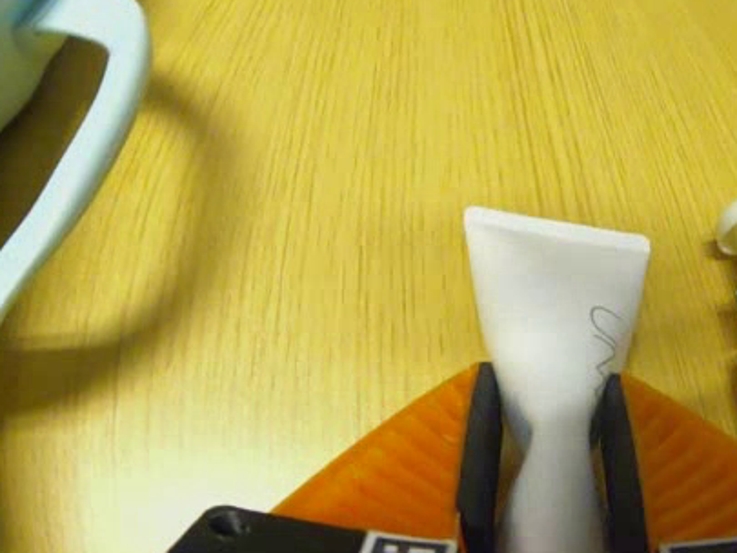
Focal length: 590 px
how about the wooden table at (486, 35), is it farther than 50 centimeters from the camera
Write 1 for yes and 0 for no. 0
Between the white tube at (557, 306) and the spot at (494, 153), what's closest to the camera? white tube at (557, 306)
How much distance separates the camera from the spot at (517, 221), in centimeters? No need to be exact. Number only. 16
